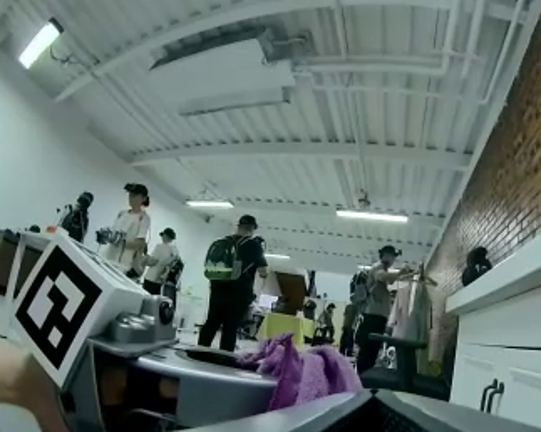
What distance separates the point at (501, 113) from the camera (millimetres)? 1414 millimetres
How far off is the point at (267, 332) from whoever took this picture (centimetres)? 373.8 centimetres
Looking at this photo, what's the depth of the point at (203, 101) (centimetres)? 296.8 centimetres
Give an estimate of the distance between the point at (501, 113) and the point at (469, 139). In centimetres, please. 95.8 centimetres
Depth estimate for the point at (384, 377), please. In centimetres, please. 87.7 centimetres
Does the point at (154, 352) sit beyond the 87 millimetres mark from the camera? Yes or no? yes
